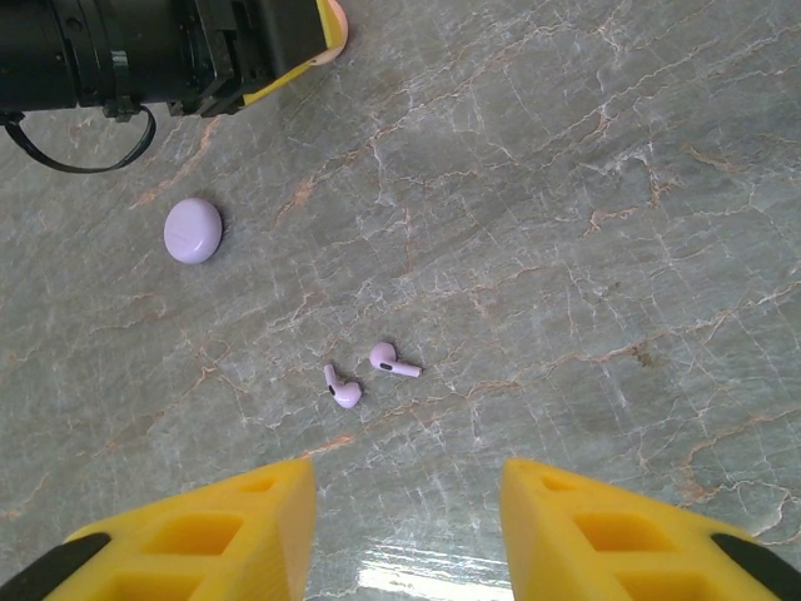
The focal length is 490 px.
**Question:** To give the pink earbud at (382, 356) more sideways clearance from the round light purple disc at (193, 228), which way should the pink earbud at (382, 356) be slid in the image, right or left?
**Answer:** right

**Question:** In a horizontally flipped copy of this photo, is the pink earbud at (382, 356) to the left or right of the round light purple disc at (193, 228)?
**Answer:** left

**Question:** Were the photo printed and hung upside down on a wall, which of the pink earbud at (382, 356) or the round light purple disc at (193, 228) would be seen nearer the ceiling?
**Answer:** the pink earbud

